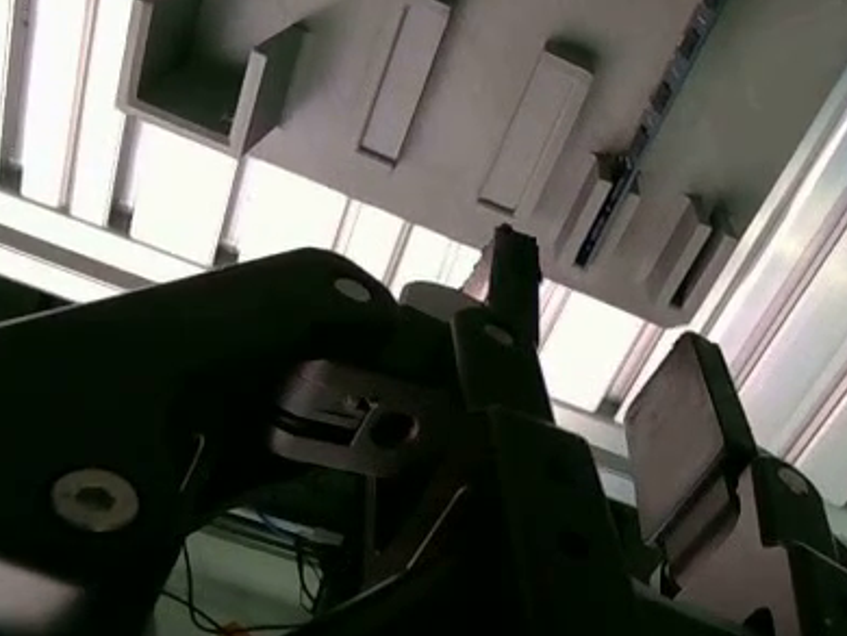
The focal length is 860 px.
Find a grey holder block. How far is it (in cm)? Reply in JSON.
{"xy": [220, 105], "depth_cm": 26.7}
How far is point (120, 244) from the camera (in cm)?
32.1
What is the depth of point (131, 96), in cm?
24.6
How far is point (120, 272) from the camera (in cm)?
32.8
